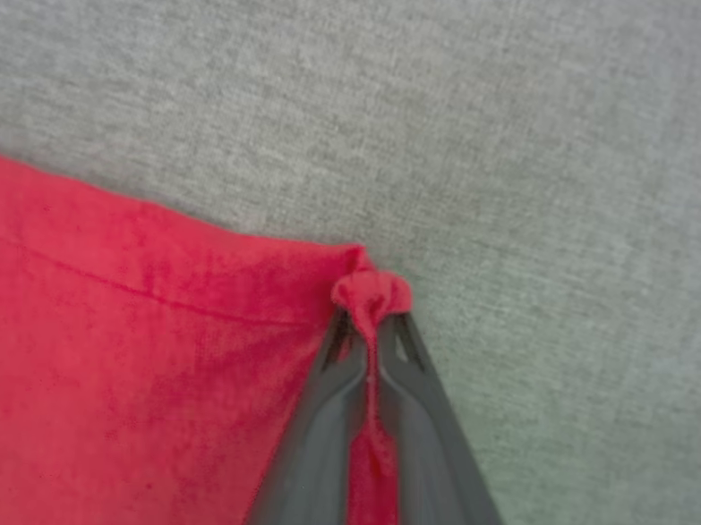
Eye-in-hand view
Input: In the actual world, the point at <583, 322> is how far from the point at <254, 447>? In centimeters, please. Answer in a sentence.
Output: The 3D distance between the point at <583, 322> and the point at <254, 447> comes to 8.0 cm.
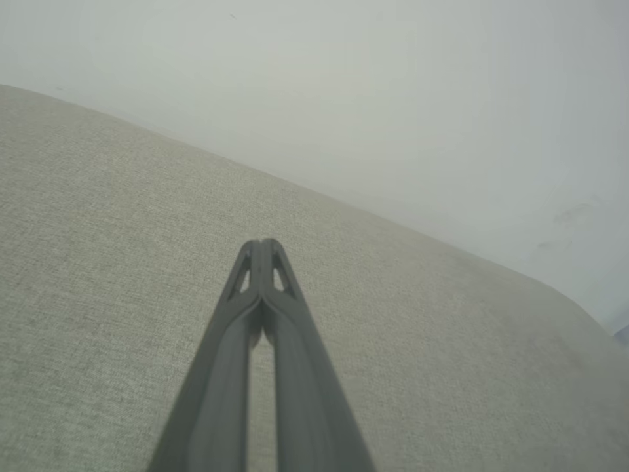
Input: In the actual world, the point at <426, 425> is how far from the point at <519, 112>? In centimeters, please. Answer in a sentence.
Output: The 3D distance between the point at <426, 425> and the point at <519, 112> comes to 63.1 cm.
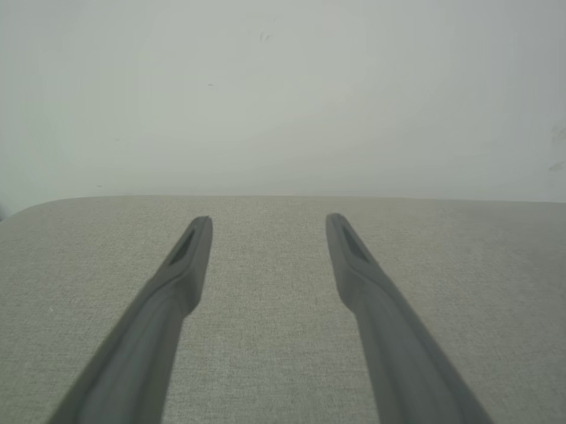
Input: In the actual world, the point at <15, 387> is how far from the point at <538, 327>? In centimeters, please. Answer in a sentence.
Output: The 3D distance between the point at <15, 387> and the point at <538, 327> comes to 43.4 cm.
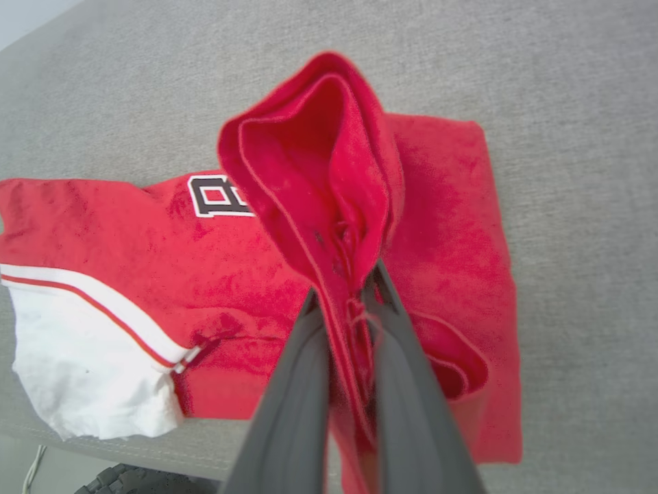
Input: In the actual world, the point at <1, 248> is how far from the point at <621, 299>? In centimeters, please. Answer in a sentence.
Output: The 3D distance between the point at <1, 248> and the point at <621, 299> comes to 35.8 cm.
